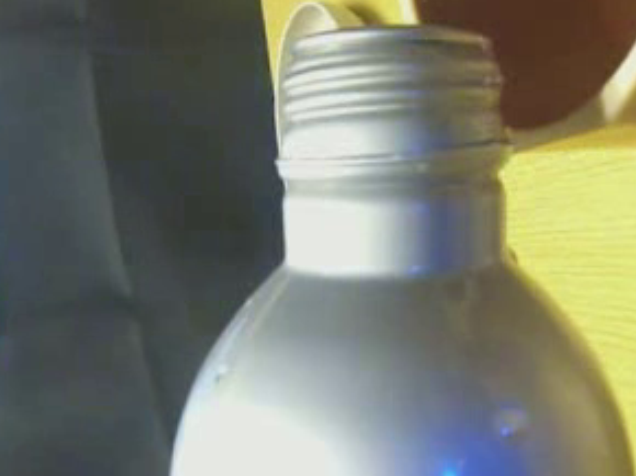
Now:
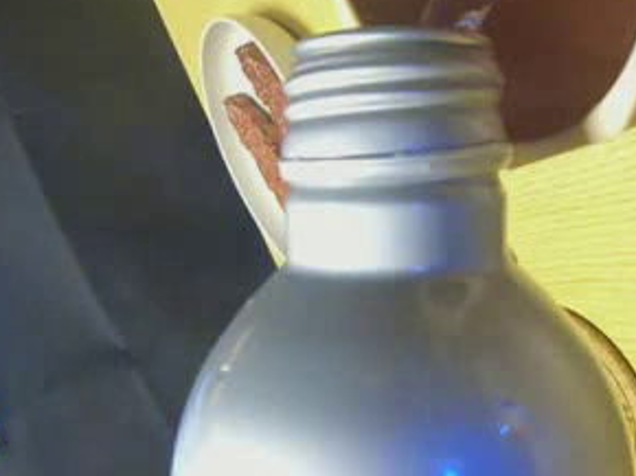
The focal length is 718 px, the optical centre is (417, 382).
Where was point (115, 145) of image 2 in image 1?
[182, 102]
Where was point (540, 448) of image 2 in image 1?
moved
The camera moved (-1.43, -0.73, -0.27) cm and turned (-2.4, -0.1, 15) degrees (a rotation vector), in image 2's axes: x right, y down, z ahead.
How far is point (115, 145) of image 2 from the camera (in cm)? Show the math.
Match in image 1: (182, 102)
Lens distortion: too large to triangulate
Depth ≈ 66.5 cm
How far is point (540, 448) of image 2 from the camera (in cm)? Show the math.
Match in image 1: it moved, so can't triangulate
Depth ≈ 8.2 cm
